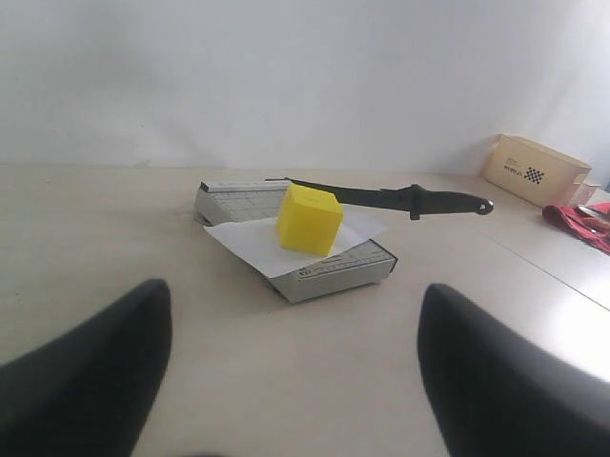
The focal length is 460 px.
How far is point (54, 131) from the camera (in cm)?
61.9
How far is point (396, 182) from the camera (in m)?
1.07
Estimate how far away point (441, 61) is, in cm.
103.9
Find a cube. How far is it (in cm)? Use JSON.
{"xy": [310, 219], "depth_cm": 53.2}
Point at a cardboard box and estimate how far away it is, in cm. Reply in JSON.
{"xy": [535, 168], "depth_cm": 136.0}
